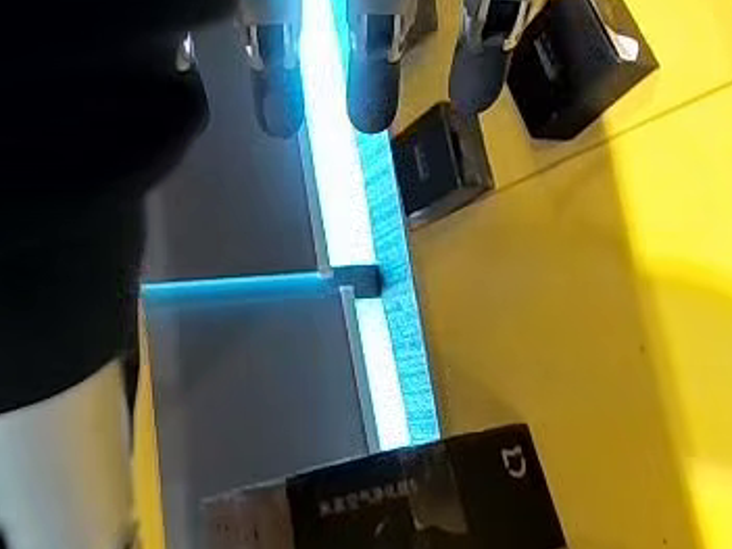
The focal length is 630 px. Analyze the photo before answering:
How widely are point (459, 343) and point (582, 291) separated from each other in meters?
0.170

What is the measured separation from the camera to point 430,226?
2.343 feet

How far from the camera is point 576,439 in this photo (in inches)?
21.20

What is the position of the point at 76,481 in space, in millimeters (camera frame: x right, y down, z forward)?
(-38, 27, 82)

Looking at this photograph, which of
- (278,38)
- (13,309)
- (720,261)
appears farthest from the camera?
(720,261)

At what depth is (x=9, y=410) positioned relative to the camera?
70mm

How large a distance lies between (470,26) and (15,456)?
0.412ft

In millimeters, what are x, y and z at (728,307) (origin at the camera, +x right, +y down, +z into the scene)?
(245, 22, 444)

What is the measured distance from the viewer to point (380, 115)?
181mm

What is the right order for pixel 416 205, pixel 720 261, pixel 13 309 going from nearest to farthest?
pixel 13 309 → pixel 720 261 → pixel 416 205

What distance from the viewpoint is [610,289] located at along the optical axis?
0.507m

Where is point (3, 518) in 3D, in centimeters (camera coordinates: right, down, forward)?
(-4.5, 3.0, 7.8)

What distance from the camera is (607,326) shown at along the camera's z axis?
512 mm

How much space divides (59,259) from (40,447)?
0.026 meters

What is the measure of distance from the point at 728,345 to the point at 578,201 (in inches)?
5.98

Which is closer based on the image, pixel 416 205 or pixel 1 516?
pixel 1 516

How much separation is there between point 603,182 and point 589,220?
0.106ft

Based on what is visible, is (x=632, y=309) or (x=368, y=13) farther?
(x=632, y=309)

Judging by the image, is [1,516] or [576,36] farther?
[576,36]

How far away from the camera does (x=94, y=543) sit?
0.088 m

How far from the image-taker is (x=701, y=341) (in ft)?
1.493

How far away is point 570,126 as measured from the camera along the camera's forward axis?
20.81 inches

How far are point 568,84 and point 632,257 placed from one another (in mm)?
151
